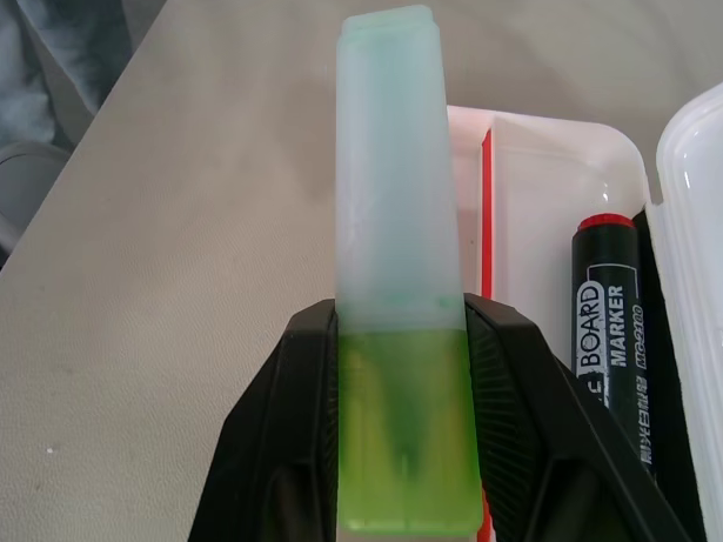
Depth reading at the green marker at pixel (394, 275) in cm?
It's about 9.2 centimeters away.
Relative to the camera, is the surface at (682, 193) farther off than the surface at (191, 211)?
no
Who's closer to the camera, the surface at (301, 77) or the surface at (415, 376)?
The nearer one is the surface at (415, 376).
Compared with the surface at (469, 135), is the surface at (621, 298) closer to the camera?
yes
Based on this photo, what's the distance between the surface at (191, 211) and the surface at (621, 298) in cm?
About 14.7 centimeters.
